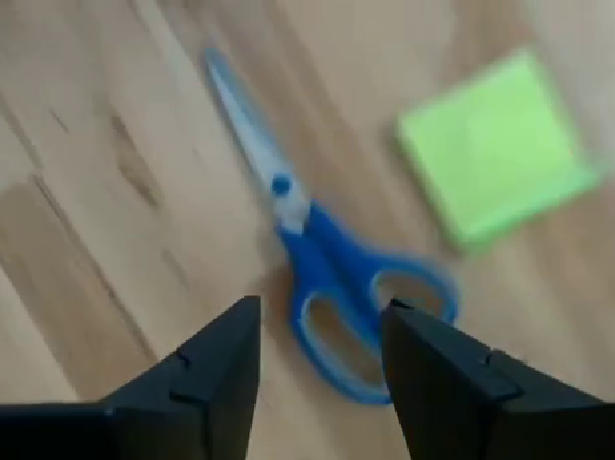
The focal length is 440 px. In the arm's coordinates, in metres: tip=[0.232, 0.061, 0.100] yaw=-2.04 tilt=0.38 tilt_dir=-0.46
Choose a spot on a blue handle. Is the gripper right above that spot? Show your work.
Blue handle: pixel (316, 283)
Where the gripper would land: (306, 283)
Gap right in the image ≈ 0.005 m
Gap up in the image ≈ 0.000 m
Image right, in the arm's axes = (cos(yaw), sin(yaw)) = (cos(-2.04), sin(-2.04)) = (-0.452, -0.892)
Image up, in the arm's axes = (-sin(yaw), cos(yaw)) = (0.892, -0.452)
Move = gap right × image right + gap up × image up = 0.005 × (-0.452, -0.892) + 0.000 × (0.892, -0.452) = (-0.002, -0.004) m
Target = tip + move = (0.232, 0.061) + (-0.002, -0.004) = (0.230, 0.057) m
Length of the move = √((-0.002)² + (-0.004)²) = 0.004 m
Lined up (within 0.02 m)? 0.004 < 0.02, so yes
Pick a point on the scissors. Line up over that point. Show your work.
Scissors: pixel (338, 266)
Where the gripper would land: (306, 283)
Gap right in the image ≈ 0.017 m
Gap up in the image ≈ 0.009 m
Image right, in the arm's axes = (cos(yaw), sin(yaw)) = (cos(-2.04), sin(-2.04)) = (-0.452, -0.892)
Image up, in the arm's axes = (-sin(yaw), cos(yaw)) = (0.892, -0.452)
Move = gap right × image right + gap up × image up = 0.017 × (-0.452, -0.892) + 0.009 × (0.892, -0.452) = (0.000, -0.019) m
Target = tip + move = (0.232, 0.061) + (0.000, -0.019) = (0.232, 0.042) m
Length of the move = √(0.000² + (-0.019)²) = 0.019 m
Lined up before moving (within 0.02 m)? 0.019 < 0.02, so yes
